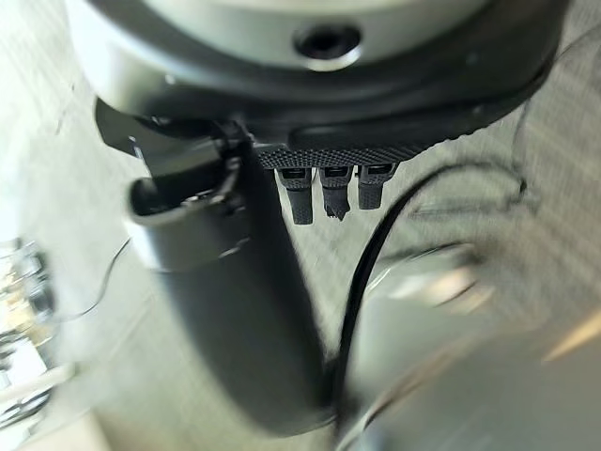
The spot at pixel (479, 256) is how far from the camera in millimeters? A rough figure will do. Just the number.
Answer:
562
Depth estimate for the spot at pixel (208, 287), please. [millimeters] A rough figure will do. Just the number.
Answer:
67
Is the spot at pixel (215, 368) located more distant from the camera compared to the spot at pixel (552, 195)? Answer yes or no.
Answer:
no
